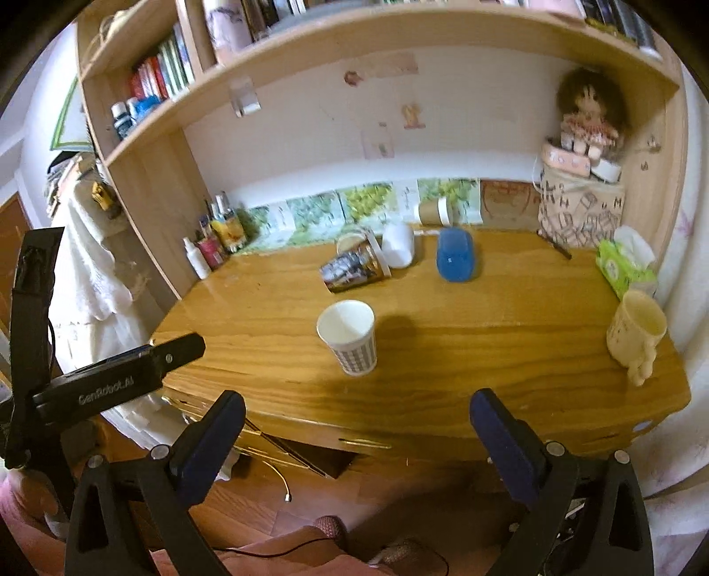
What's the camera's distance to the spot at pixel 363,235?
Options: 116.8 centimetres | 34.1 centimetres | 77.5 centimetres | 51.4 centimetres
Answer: 51.4 centimetres
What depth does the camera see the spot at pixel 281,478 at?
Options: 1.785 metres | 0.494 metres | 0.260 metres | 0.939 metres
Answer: 0.939 metres
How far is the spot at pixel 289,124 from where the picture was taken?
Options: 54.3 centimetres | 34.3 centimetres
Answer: 54.3 centimetres
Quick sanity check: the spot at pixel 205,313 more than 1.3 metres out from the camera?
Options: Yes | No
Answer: No
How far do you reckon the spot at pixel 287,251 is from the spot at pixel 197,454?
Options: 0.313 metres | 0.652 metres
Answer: 0.652 metres
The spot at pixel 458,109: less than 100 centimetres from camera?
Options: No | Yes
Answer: Yes
